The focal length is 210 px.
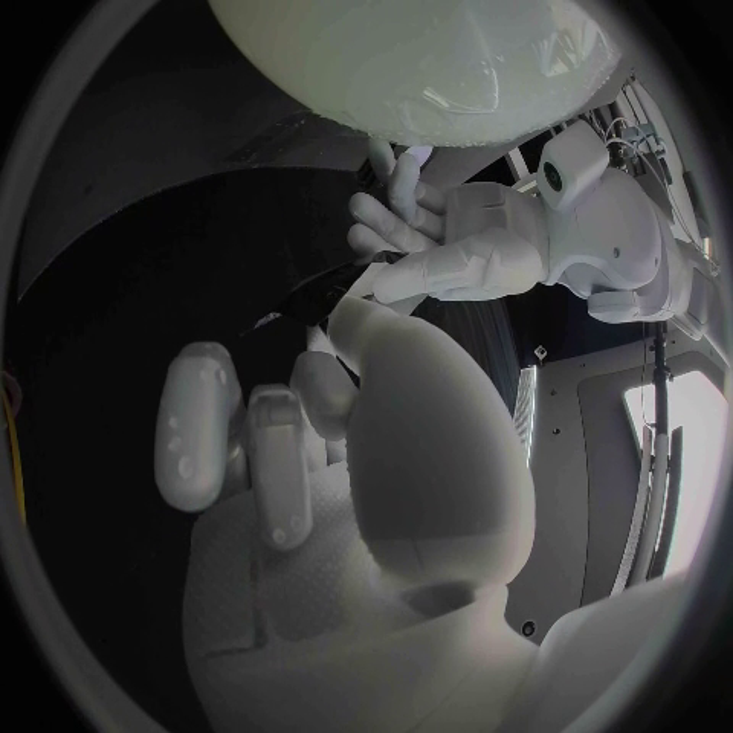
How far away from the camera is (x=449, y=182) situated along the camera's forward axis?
17.86 inches
